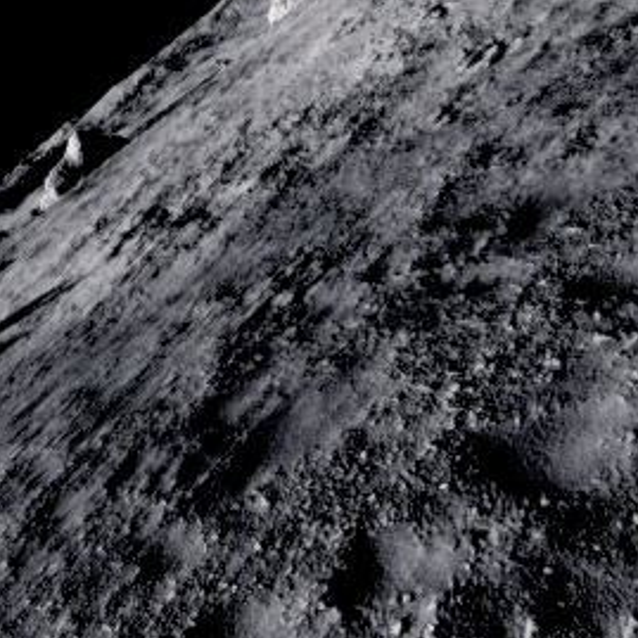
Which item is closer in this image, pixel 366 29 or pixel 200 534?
pixel 200 534

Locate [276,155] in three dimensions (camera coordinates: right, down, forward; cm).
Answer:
(-157, -514, 2451)

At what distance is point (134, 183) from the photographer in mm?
46565

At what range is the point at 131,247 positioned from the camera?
26528 mm

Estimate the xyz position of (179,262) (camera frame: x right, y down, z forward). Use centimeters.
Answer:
(-361, -143, 1883)

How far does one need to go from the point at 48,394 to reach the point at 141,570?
8500 millimetres

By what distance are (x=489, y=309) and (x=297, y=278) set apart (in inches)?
188

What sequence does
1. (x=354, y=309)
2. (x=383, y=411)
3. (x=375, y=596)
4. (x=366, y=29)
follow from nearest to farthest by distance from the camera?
(x=375, y=596)
(x=383, y=411)
(x=354, y=309)
(x=366, y=29)

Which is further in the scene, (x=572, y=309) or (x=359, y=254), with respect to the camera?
(x=359, y=254)

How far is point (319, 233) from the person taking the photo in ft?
44.4

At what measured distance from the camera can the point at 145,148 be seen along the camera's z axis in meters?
65.8

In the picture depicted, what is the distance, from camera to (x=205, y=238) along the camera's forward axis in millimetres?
19655

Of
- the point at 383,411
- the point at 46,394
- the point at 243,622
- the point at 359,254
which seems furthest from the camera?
the point at 46,394

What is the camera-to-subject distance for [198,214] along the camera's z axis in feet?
79.3

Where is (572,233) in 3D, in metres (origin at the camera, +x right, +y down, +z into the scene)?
(2.27, -0.79, 7.99)

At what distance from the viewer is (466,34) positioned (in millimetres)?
22045

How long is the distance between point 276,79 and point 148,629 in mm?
41307

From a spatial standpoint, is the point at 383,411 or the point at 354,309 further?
the point at 354,309

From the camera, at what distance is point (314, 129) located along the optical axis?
24.3m

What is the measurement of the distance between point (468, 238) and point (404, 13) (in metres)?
26.2

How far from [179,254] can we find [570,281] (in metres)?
14.0

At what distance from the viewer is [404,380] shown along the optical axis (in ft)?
22.5

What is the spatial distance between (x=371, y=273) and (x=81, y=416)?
474 cm
